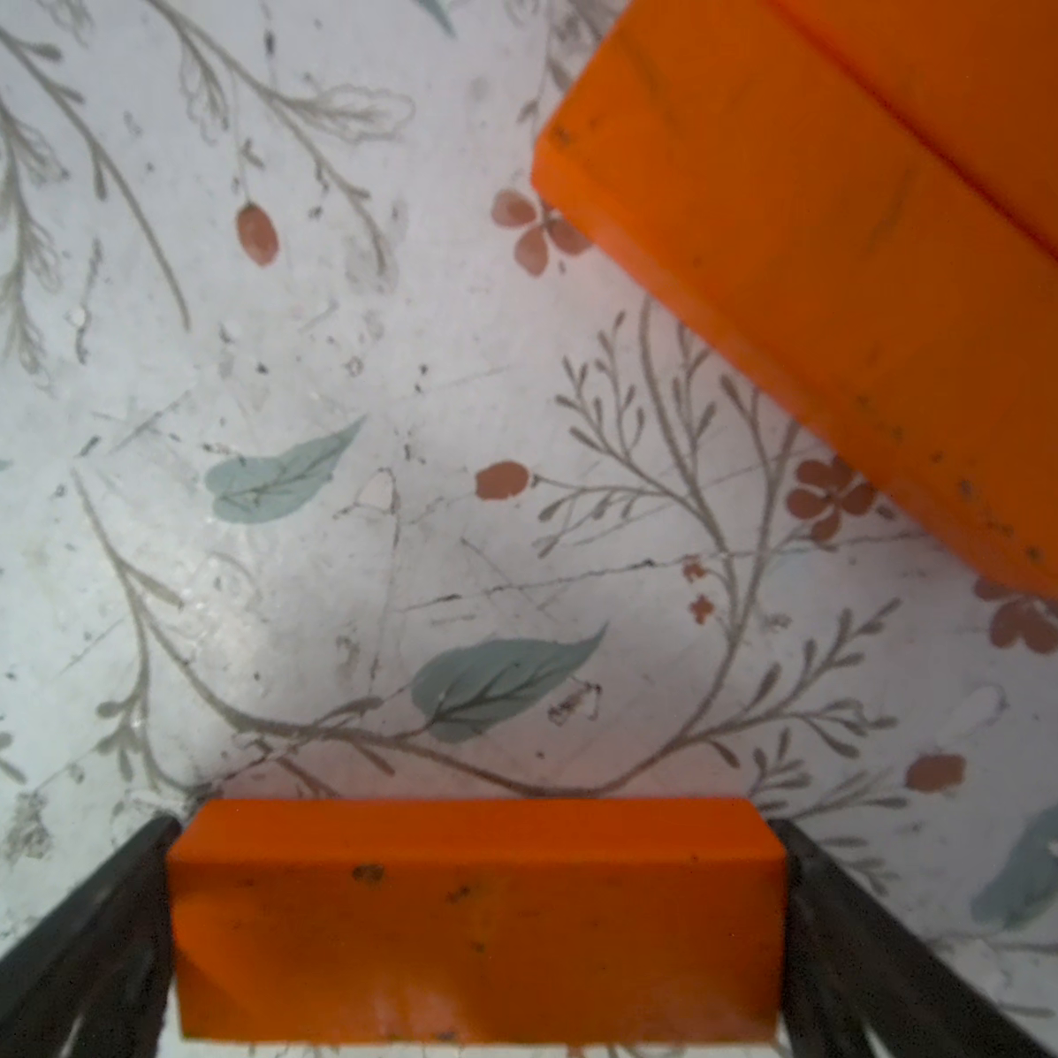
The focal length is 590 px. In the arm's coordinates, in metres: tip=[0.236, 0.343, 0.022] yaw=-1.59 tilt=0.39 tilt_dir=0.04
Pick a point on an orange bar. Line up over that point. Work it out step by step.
Orange bar: at (477, 917)
Spot straight below the gripper: (477, 858)
Error right in the image: about 0.000 m
Error up in the image: about -0.001 m
Image right, in the arm's axes = (cos(yaw), sin(yaw)) = (cos(-1.59), sin(-1.59)) = (-0.019, -1.000)
Image up, in the arm's axes = (-sin(yaw), cos(yaw)) = (1.000, -0.019)
Move = error right * image right + error up * image up = 0.000 * (-0.019, -1.000) + (-0.001) * (1.000, -0.019) = (-0.001, 0.000) m
New position = tip + move = (0.236, 0.343) + (-0.001, 0.000) = (0.235, 0.343) m
Length of the move = sqrt((-0.001)^2 + 0.000^2) = 0.001 m
Lined up before the move (within 0.02 m)? 0.001 < 0.02, so yes
